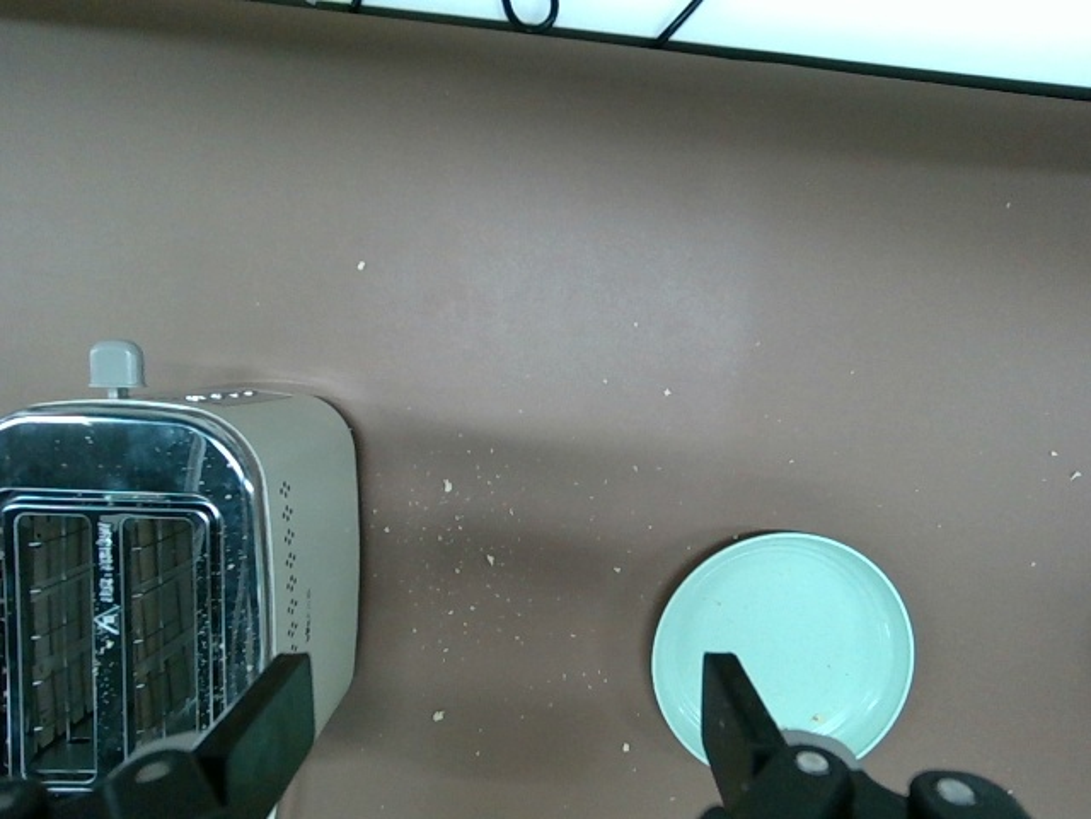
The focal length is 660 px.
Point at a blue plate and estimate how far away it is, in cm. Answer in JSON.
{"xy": [808, 613], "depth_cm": 51.0}
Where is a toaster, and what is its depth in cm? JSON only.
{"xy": [207, 470], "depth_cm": 31.9}
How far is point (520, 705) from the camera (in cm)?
52.2
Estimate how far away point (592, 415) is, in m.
0.50
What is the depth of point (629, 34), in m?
0.47
